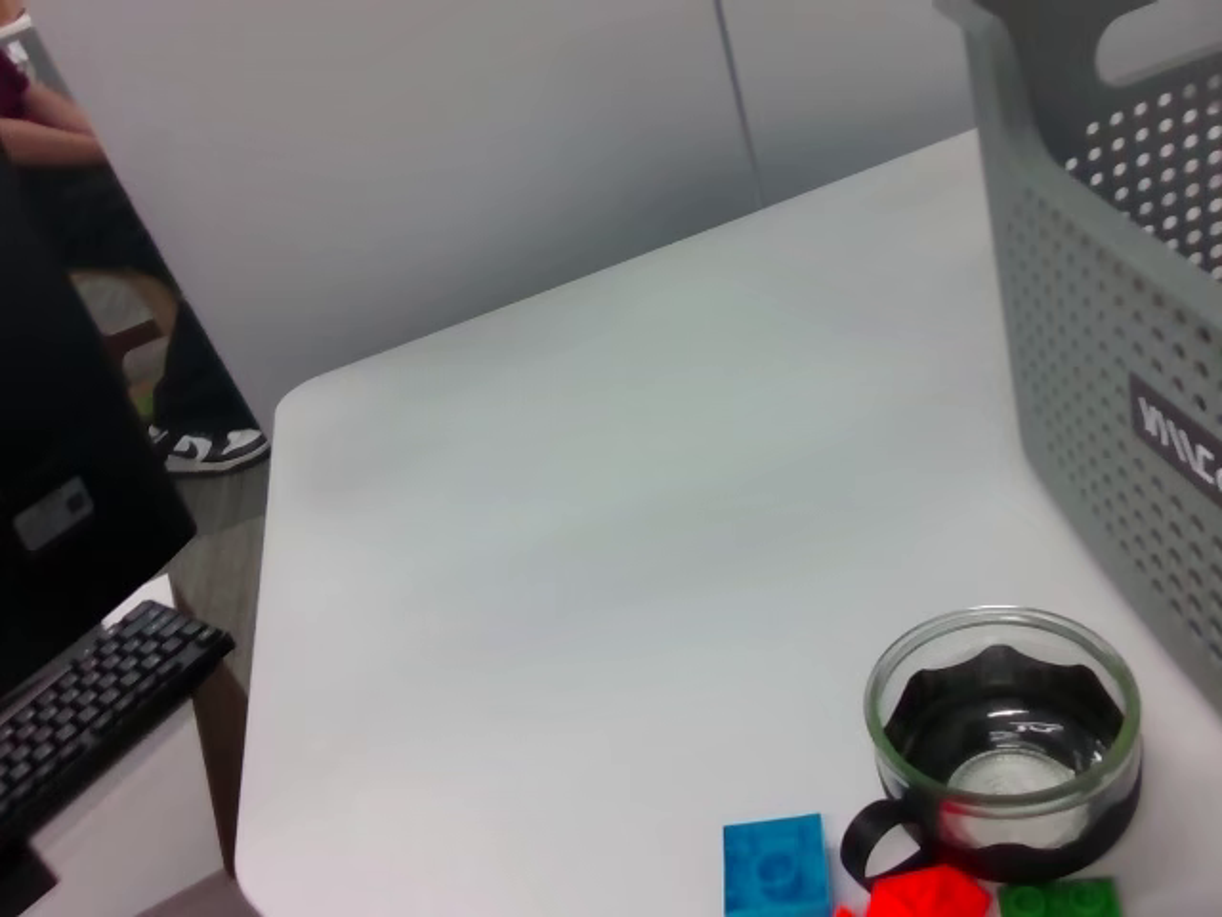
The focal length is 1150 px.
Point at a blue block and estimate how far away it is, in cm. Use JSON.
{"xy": [774, 858], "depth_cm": 36.0}
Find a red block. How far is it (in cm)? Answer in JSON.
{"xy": [930, 889], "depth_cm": 33.4}
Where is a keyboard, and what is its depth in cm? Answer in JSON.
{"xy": [128, 679], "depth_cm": 84.3}
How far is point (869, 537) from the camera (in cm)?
47.6
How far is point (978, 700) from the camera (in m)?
0.375
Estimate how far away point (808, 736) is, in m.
0.405
